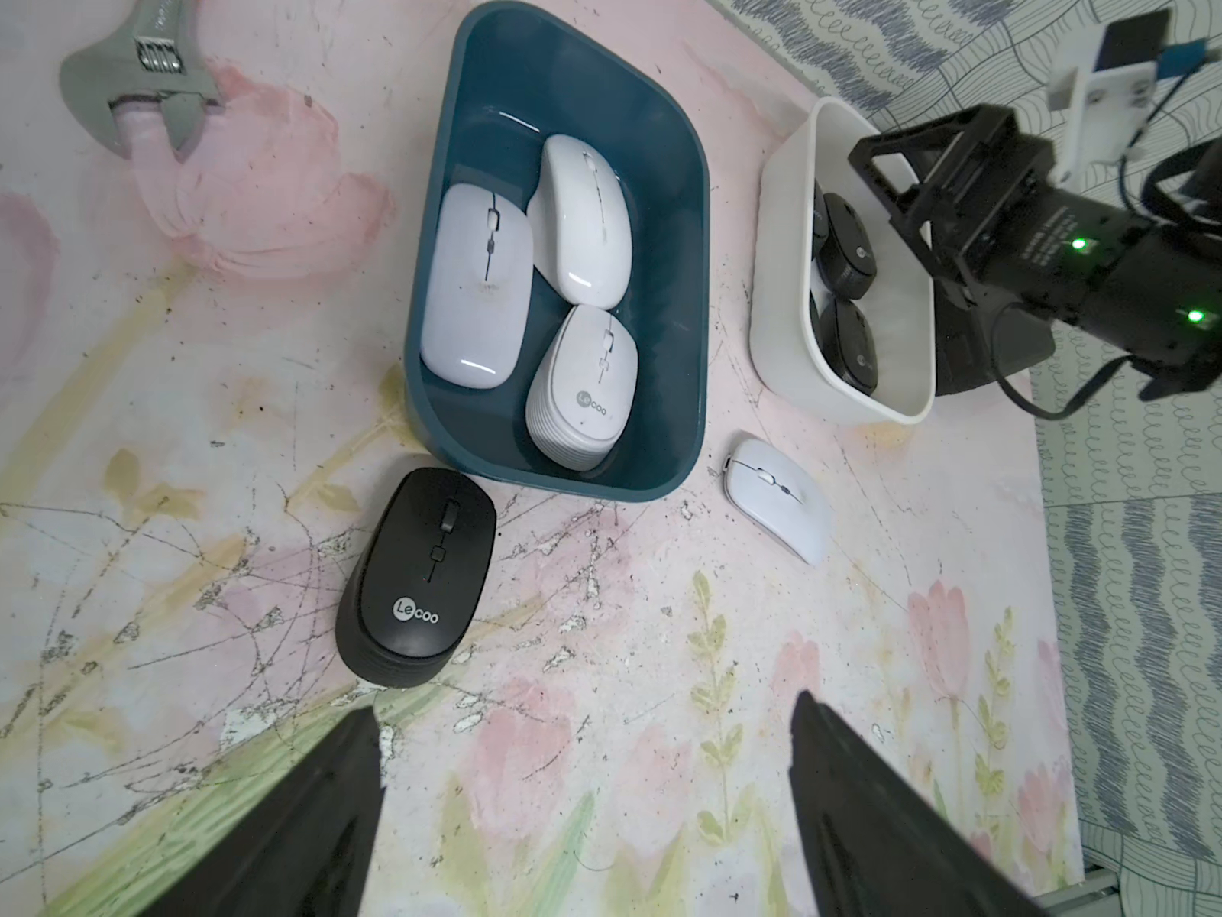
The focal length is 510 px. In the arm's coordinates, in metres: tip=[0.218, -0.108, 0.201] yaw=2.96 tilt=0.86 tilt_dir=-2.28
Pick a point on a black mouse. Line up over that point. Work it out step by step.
Black mouse: pixel (408, 606)
Spot straight below the gripper: (407, 650)
Gap right in the image ≈ -0.001 m
Gap up in the image ≈ 0.018 m
Image right, in the arm's axes = (cos(yaw), sin(yaw)) = (cos(2.96), sin(2.96)) = (-0.984, 0.181)
Image up, in the arm's axes = (-sin(yaw), cos(yaw)) = (-0.181, -0.984)
Move = gap right · image right + gap up · image up = -0.001 · (-0.984, 0.181) + 0.018 · (-0.181, -0.984) = (-0.002, -0.018) m
Target = tip + move = (0.218, -0.108) + (-0.002, -0.018) = (0.216, -0.126) m
Length of the move = √((-0.002)² + (-0.018)²) = 0.018 m
Lined up before moving (within 0.02 m)? 0.018 < 0.02, so yes
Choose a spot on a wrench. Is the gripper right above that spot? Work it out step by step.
Wrench: pixel (143, 65)
Spot straight below the gripper: (407, 650)
Gap right in the image ≈ -0.132 m
Gap up in the image ≈ 0.239 m
Image right, in the arm's axes = (cos(yaw), sin(yaw)) = (cos(2.96), sin(2.96)) = (-0.984, 0.181)
Image up, in the arm's axes = (-sin(yaw), cos(yaw)) = (-0.181, -0.984)
Move = gap right · image right + gap up · image up = -0.132 · (-0.984, 0.181) + 0.239 · (-0.181, -0.984) = (0.087, -0.259) m
Target = tip + move = (0.218, -0.108) + (0.087, -0.259) = (0.305, -0.367) m
Length of the move = √(0.087² + (-0.259)²) = 0.273 m
Lined up (within 0.02 m)? 0.273 ≥ 0.02, so no
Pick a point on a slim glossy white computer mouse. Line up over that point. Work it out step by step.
Slim glossy white computer mouse: pixel (774, 491)
Spot straight below the gripper: (407, 650)
Gap right in the image ≈ 0.249 m
Gap up in the image ≈ 0.086 m
Image right, in the arm's axes = (cos(yaw), sin(yaw)) = (cos(2.96), sin(2.96)) = (-0.984, 0.181)
Image up, in the arm's axes = (-sin(yaw), cos(yaw)) = (-0.181, -0.984)
Move = gap right · image right + gap up · image up = 0.249 · (-0.984, 0.181) + 0.086 · (-0.181, -0.984) = (-0.261, -0.040) m
Target = tip + move = (0.218, -0.108) + (-0.261, -0.040) = (-0.043, -0.148) m
Length of the move = √((-0.261)² + (-0.040)²) = 0.264 m
Lined up before moving (within 0.02 m)? 0.264 ≥ 0.02, so no
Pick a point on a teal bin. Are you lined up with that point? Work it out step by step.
Teal bin: pixel (535, 84)
Spot straight below the gripper: (407, 650)
Gap right in the image ≈ 0.047 m
Gap up in the image ≈ 0.302 m
Image right, in the arm's axes = (cos(yaw), sin(yaw)) = (cos(2.96), sin(2.96)) = (-0.984, 0.181)
Image up, in the arm's axes = (-sin(yaw), cos(yaw)) = (-0.181, -0.984)
Move = gap right · image right + gap up · image up = 0.047 · (-0.984, 0.181) + 0.302 · (-0.181, -0.984) = (-0.101, -0.289) m
Target = tip + move = (0.218, -0.108) + (-0.101, -0.289) = (0.117, -0.397) m
Length of the move = √((-0.101)² + (-0.289)²) = 0.306 m
Lined up (within 0.02 m)? 0.306 ≥ 0.02, so no
